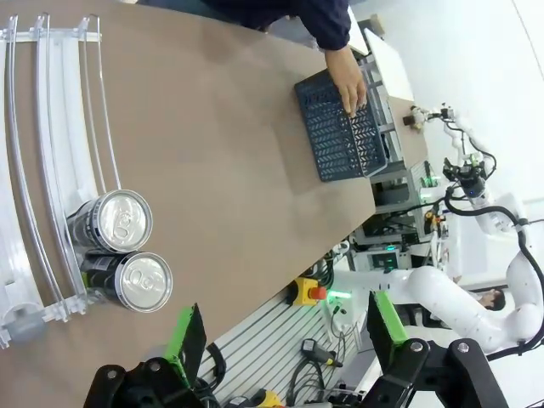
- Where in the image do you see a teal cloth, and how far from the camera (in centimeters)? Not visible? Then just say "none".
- none
- Let me know the depth of the dispenser rails at pixel column 51, row 127. [centimeters] Reply in plain English. Not visible? Then just say "none".
- Approximately 30.1cm.
